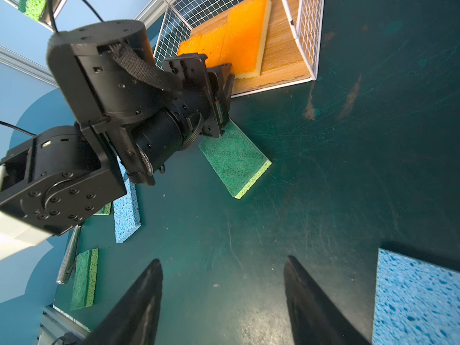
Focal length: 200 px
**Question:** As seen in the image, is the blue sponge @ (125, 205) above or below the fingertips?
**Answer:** above

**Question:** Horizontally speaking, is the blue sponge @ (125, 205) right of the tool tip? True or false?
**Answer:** false

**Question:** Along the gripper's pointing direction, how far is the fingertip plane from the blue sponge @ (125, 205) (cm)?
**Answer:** 30.2 centimetres

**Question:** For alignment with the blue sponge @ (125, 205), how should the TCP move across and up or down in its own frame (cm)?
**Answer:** 22.0 centimetres left; 20.7 centimetres down

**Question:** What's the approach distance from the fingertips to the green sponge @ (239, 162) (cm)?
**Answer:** 19.5 centimetres

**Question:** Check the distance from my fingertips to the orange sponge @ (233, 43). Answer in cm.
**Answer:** 34.3 centimetres

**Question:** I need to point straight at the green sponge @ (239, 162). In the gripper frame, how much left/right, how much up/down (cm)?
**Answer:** 3.0 centimetres right; 4.4 centimetres down

